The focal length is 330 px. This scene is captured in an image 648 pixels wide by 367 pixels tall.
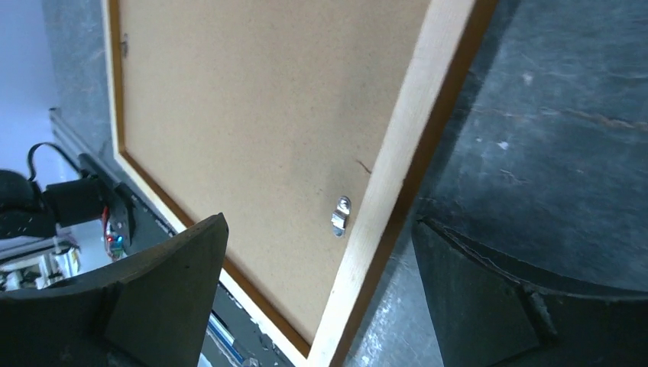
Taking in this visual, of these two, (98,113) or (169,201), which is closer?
(169,201)

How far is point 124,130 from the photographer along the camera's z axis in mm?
359

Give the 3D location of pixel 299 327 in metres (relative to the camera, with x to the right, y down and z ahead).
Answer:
(-0.016, 0.096, 0.220)

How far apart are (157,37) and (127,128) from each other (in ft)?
0.408

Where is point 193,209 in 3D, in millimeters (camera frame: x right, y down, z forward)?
(-112, 21, 287)

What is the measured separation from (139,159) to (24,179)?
20.0 centimetres

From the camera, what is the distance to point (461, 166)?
13.4 centimetres

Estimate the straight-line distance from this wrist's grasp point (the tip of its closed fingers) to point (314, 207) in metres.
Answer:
0.039

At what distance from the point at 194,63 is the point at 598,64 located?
0.234 metres

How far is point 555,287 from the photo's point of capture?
0.068 meters

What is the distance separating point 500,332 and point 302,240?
0.136 m

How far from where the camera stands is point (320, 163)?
17.8 centimetres

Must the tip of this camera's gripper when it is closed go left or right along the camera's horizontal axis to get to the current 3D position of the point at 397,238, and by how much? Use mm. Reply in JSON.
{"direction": "right", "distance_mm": 38}

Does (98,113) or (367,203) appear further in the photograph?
(98,113)

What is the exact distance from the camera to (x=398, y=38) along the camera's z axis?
0.139m

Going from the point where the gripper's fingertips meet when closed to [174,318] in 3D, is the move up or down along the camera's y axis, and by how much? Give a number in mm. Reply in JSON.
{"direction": "down", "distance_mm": 22}

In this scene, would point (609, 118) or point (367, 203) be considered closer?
point (609, 118)

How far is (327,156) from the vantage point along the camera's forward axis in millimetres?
174

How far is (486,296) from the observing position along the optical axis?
0.273ft

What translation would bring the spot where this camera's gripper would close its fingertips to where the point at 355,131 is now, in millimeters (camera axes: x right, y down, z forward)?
(18, -42, 11)

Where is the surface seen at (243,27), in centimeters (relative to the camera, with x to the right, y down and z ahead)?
(-4.8, -9.5, 19.9)

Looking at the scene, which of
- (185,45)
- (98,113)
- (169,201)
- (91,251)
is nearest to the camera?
(185,45)

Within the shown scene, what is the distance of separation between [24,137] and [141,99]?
0.525 metres

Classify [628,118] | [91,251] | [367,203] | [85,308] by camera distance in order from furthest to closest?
[91,251], [367,203], [628,118], [85,308]

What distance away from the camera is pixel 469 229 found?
13.7 centimetres

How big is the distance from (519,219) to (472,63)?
0.061 meters

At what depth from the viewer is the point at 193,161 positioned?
27.2 centimetres
